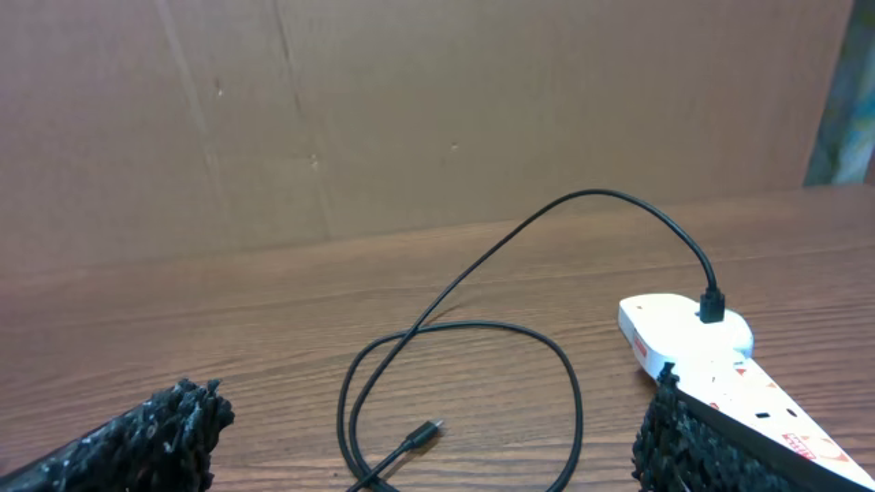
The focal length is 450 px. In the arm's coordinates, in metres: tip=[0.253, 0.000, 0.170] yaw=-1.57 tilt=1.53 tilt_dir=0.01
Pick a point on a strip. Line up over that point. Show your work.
Strip: at (697, 340)
Going straight down, the gripper lands: below the picture
Gap right in the picture ≈ 0.155 m
Gap up in the picture ≈ 0.161 m
Picture right, in the arm's axes = (cos(yaw), sin(yaw)) = (cos(-1.57), sin(-1.57)) = (0.001, -1.000)
Picture up, in the arm's axes = (-sin(yaw), cos(yaw)) = (1.000, 0.001)
Move = gap right × picture right + gap up × picture up = 0.155 × (0.001, -1.000) + 0.161 × (1.000, 0.001) = (0.161, -0.155) m
Goal = tip + move = (0.253, 0.000) + (0.161, -0.155) = (0.414, -0.155) m
Distance to move = √(0.161² + (-0.155)²) = 0.223 m
Lined up to begin with (within 0.02 m)? 0.223 ≥ 0.02, so no
